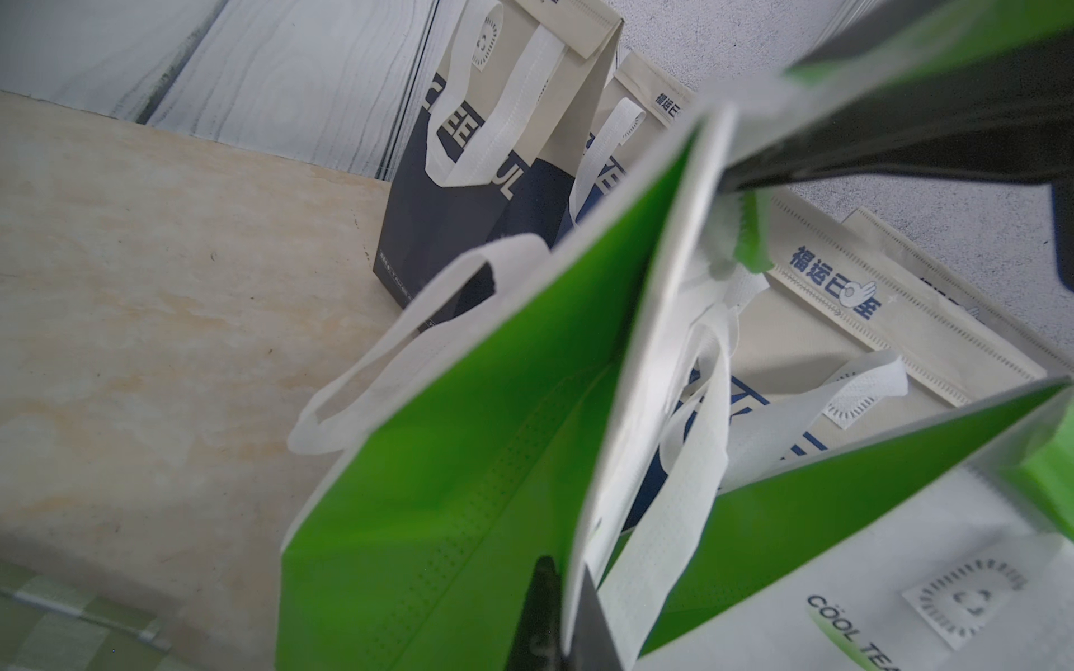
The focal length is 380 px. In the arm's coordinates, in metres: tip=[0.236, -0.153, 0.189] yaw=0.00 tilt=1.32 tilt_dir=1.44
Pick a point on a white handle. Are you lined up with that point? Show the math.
White handle: pixel (494, 138)
Going straight down, the gripper lands: below the picture
Gap right in the picture ≈ -0.046 m
Gap up in the picture ≈ 0.231 m
Picture right, in the arm's axes = (cos(yaw), sin(yaw)) = (cos(0.00), sin(0.00)) = (1.000, 0.000)
Picture up, in the arm's axes = (-sin(yaw), cos(yaw)) = (0.000, 1.000)
Move = gap right × picture right + gap up × picture up = -0.046 × (1.000, 0.000) + 0.231 × (0.000, 1.000) = (-0.046, 0.231) m
Target = tip + move = (0.236, -0.153) + (-0.046, 0.231) = (0.190, 0.078) m
Distance to move = √((-0.046)² + 0.231²) = 0.236 m
Lined up (within 0.02 m)? 0.236 ≥ 0.02, so no
